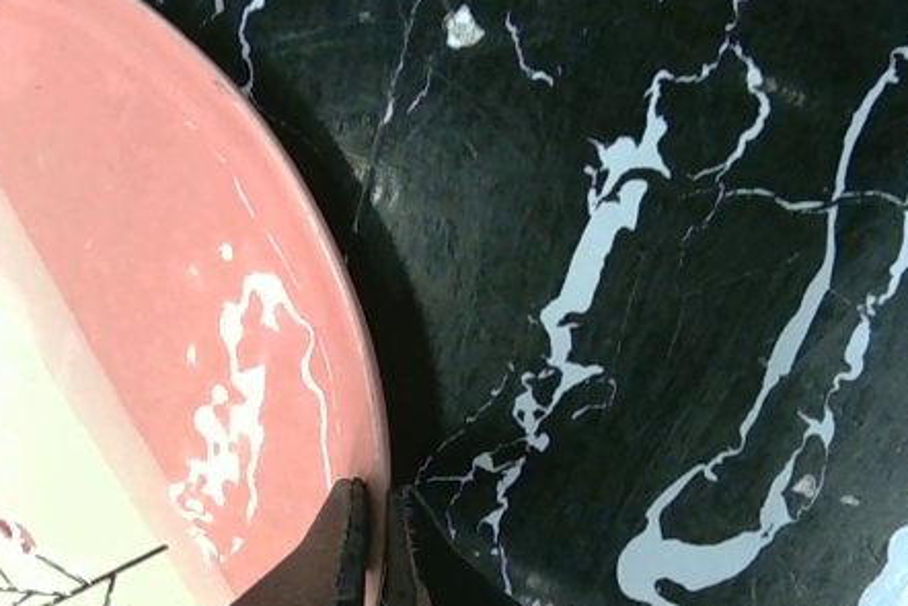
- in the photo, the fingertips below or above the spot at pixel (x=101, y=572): Above
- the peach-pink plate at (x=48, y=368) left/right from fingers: Left: 7 cm
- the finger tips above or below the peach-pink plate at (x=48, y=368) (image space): Below
